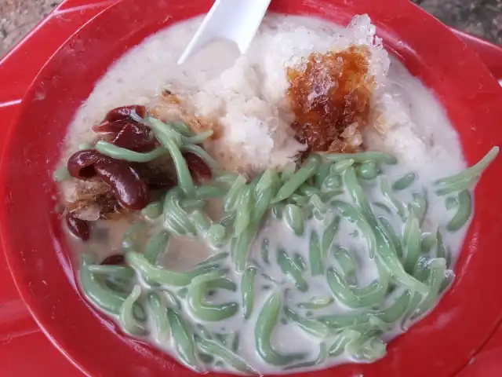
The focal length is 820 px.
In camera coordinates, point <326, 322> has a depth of 8 in.
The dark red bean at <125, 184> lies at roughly 8 in from the camera.
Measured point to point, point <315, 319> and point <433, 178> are 2 in apart.
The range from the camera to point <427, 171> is 9 in.
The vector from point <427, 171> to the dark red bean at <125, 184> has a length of 3 in.
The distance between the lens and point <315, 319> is 8 in.
